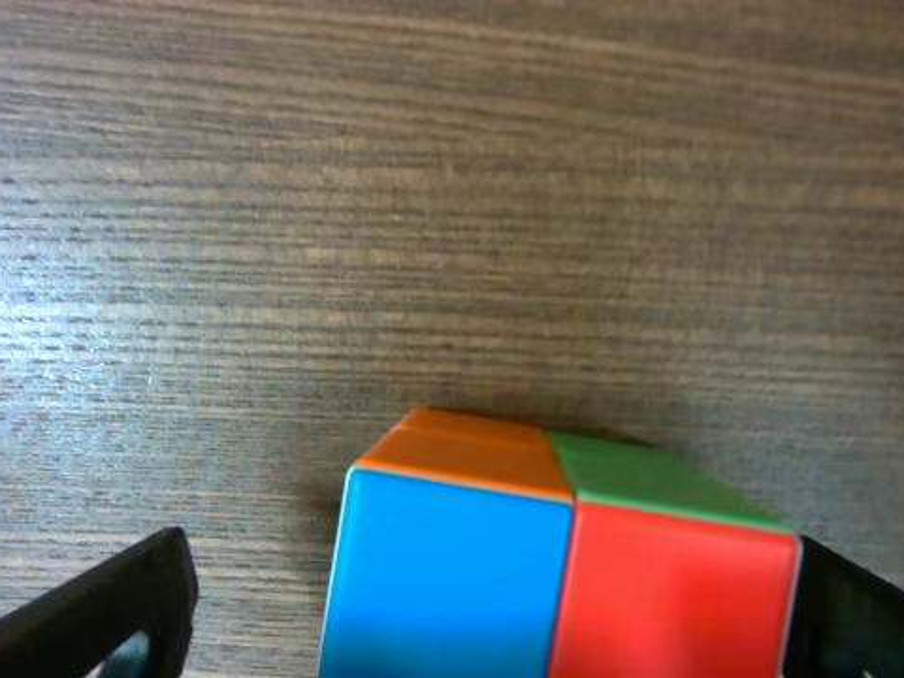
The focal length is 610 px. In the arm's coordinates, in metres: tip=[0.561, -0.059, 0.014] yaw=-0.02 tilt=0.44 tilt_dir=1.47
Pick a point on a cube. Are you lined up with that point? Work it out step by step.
Cube: at (456, 507)
Where the gripper would land: (484, 561)
Offset right in the image: about -0.003 m
Offset up in the image: about 0.016 m
Image right, in the arm's axes = (cos(yaw), sin(yaw)) = (cos(-0.02), sin(-0.02)) = (1.000, -0.020)
Image up, in the arm's axes = (-sin(yaw), cos(yaw)) = (0.020, 1.000)
Move = offset right * image right + offset up * image up = -0.003 * (1.000, -0.020) + 0.016 * (0.020, 1.000) = (-0.003, 0.016) m
New position = tip + move = (0.561, -0.059) + (-0.003, 0.016) = (0.558, -0.043) m
Distance to move = sqrt((-0.003)^2 + 0.016^2) = 0.016 m
Lined up (within 0.02 m)? 0.016 < 0.02, so yes
